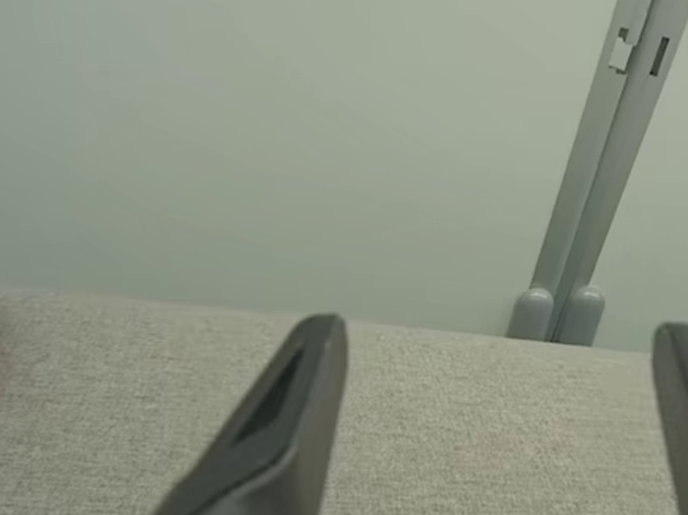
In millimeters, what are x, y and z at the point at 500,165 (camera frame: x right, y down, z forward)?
(135, -80, 665)

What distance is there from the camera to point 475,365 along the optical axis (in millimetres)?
371

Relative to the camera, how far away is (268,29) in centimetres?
57.4

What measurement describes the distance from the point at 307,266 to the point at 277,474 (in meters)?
0.599

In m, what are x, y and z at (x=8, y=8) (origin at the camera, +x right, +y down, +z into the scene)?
(-0.211, -0.158, 0.540)

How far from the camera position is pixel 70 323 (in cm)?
35.4

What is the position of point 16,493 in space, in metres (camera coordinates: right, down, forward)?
(-0.103, 0.076, 0.260)

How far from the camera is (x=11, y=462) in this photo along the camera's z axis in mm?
272

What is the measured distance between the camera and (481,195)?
2.220 ft

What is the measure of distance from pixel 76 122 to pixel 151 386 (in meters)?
0.321

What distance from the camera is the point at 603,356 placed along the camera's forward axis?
1.318ft

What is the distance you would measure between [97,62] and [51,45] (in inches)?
1.15

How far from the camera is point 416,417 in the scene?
12.79 inches

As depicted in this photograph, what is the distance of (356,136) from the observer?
24.74 inches

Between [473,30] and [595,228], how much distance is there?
22.5 cm

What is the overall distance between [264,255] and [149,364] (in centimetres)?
33.9

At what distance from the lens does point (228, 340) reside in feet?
1.181
